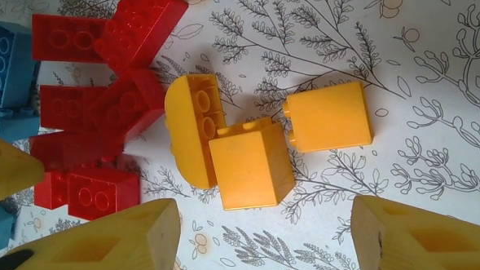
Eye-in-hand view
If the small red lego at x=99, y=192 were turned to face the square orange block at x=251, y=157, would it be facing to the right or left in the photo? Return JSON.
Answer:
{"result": "right"}
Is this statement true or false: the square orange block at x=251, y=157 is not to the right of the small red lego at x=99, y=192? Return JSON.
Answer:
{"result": "false"}
